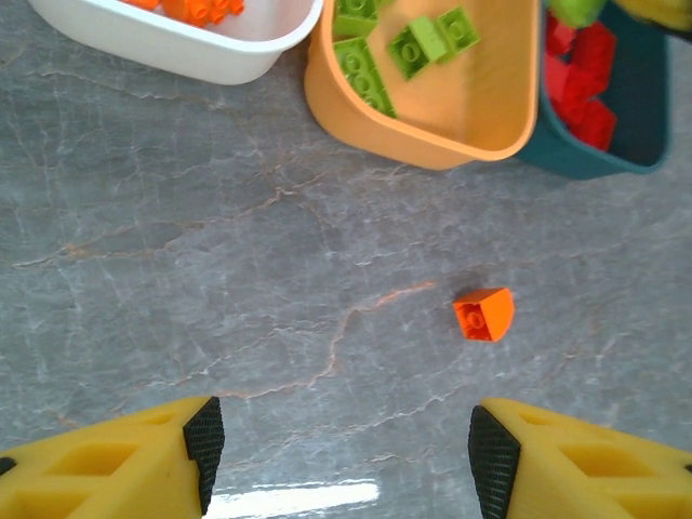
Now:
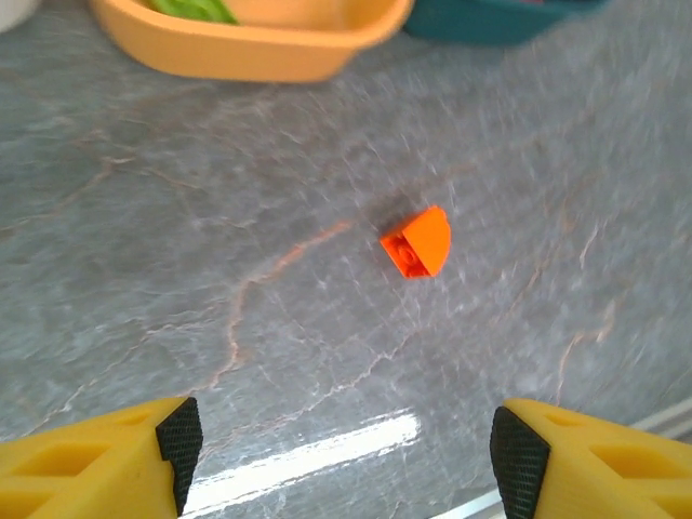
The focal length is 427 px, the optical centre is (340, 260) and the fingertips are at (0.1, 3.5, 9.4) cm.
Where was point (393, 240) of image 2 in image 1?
[465, 305]
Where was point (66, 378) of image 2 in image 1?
[210, 349]
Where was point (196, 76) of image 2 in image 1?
[353, 144]
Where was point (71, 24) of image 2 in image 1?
[280, 87]
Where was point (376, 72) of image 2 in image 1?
[475, 173]
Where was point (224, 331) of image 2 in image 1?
[328, 343]
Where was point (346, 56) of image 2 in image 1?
[464, 161]
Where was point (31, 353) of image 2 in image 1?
[192, 321]
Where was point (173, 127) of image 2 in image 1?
[329, 177]
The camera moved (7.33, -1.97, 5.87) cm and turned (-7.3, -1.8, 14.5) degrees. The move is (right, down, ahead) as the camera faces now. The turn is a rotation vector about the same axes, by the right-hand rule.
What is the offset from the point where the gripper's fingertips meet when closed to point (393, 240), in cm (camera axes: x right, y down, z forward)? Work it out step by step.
Same point in image 1: (465, 305)
Lens distortion: small
Corrected for the turn = (465, 305) rotated by (7.3, 1.8, -14.5) degrees = (480, 216)
Shift in x = 480 - 393 = 87 px
Pixels from centre = 480 - 340 = 140 px
Depth = (focal length · move right - pixels from centre · move ahead) / shift = (427 · 7.33 - 140 · 5.87) / 87 = (3129.91 - 821.8) / 87 = 2308.11 / 87 = 26.5 cm
Right of the camera = (x - centre x) · depth / focal length = (393 - 340) · 26.5 / 427 = 3.3 cm
Down from the camera = (y - centre y) · depth / focal length = (240 - 260) · 26.5 / 427 = -1.2 cm
From the fingertips = (right, down, depth) - fingertips = (3.3, -1.2, 26.5) - (0.1, 3.5, 9.4) = (3.2, -4.7, 17.1) cm
Between the fingers? no
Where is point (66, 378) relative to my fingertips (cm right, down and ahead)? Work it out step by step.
Same point in image 1: (210, 349)
Lens distortion: small
Corrected for the turn = (210, 349) rotated by (7.3, 1.8, -14.5) degrees = (246, 320)
Shift in x = 246 - 66 = 180 px
Pixels from centre = 246 - 340 = -94 px
Depth = (focal length · move right - pixels from centre · move ahead) / shift = (427 · 7.33 - (-94) · 5.87) / 180 = (3129.91 - (-551.78)) / 180 = 3681.69 / 180 = 20.5 cm
Right of the camera ≈ -13.4 cm
Down from the camera ≈ 5.7 cm
From the fingertips = (right, down, depth) - fingertips = (-13.4, 5.7, 20.5) - (0.1, 3.5, 9.4) = (-13.5, 2.2, 11.1) cm
Between the fingers? no
